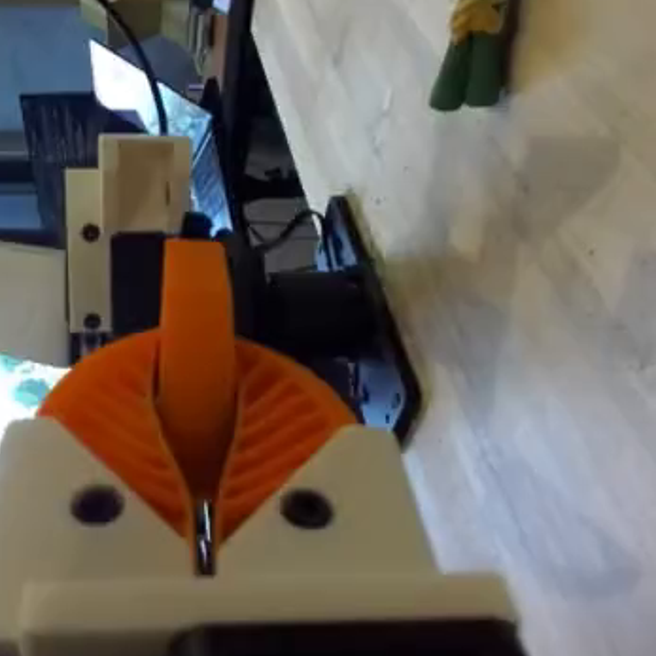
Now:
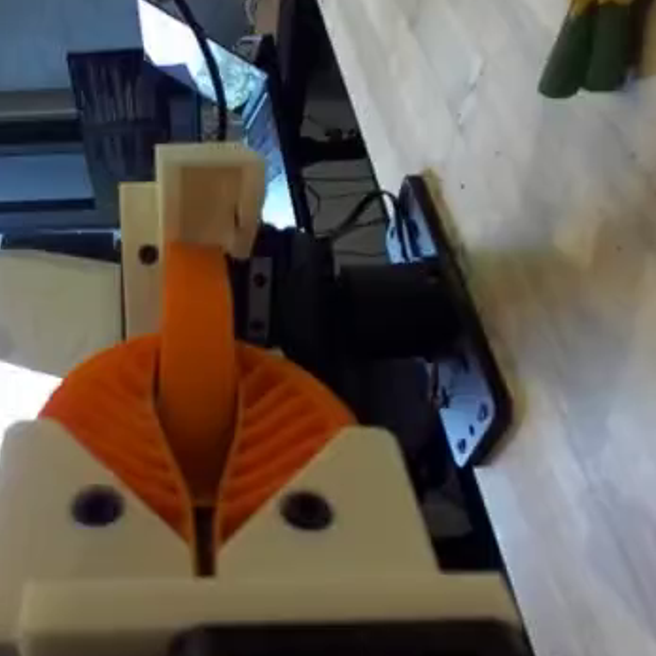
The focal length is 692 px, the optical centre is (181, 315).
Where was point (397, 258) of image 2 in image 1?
[324, 268]
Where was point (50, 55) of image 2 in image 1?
[1, 99]
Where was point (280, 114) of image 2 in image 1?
[224, 155]
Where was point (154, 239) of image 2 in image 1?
[95, 217]
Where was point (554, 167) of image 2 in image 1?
[449, 176]
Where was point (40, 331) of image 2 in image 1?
out of view
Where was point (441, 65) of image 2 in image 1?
[360, 96]
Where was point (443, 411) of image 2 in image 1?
[363, 405]
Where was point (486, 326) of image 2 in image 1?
[399, 324]
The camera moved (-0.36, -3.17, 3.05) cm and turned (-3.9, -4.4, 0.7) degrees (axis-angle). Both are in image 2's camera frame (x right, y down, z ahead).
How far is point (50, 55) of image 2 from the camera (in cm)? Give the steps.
In image 1: (1, 99)
Lens distortion: small
Without the rotation = (1, 99) rotated by (3.9, 4.4, -0.7) degrees = (50, 52)
Disparity in y = 52 - 55 = -3 px, too small to triangulate
Estimated depth ≈ 413.9 cm
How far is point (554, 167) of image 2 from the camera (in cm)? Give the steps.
In image 1: (449, 176)
Lens distortion: small
Without the rotation = (449, 176) rotated by (3.9, 4.4, -0.7) degrees = (515, 117)
Disparity in y = 117 - 167 = -50 px
Pixels from centre = 117 - 315 = -198 px
Depth = (focal length × move down - pixels from centre × move ahead) / disparity = (692 × (-3.17) - (-198) × 3.05) / (-50) = (-2193.64 - (-603.9)) / (-50) = -1589.74 / (-50) = 31.8 cm
